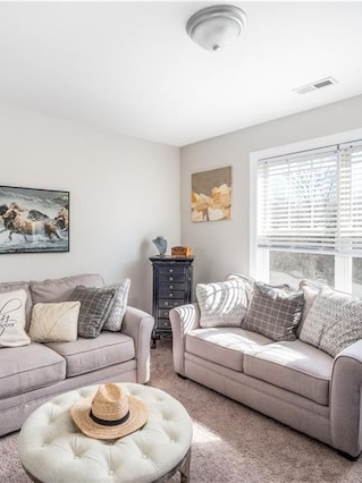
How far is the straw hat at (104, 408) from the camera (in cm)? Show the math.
Endpoints: (69, 412), (148, 412)
True size ≈ 37.5 cm
Size in pixels = 148 − 69 = 79 px
Focal length ≈ 320 px
Depth = focal length × true size / size in pixels = 320 × 37.5 / 79 = 151.9 cm
